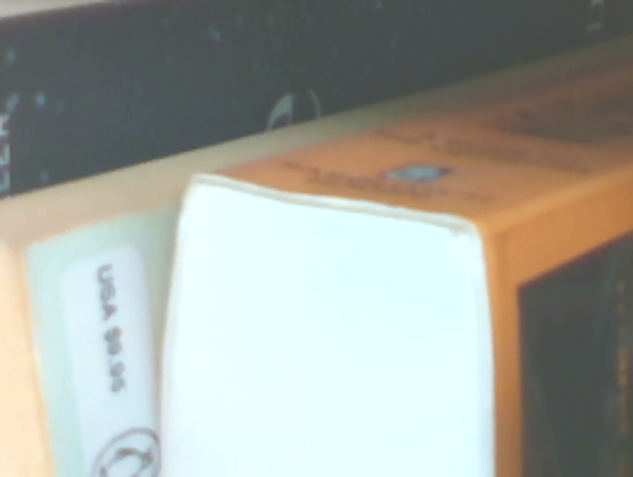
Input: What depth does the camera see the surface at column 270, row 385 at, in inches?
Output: 6.3 in
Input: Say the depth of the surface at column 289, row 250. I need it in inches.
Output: 6.2 in
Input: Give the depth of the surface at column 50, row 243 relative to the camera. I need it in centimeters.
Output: 16.0 cm
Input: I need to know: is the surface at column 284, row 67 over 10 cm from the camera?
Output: yes
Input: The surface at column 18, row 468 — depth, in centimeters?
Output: 16.4 cm
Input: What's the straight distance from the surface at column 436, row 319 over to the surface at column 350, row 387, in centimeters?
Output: 1.2 cm
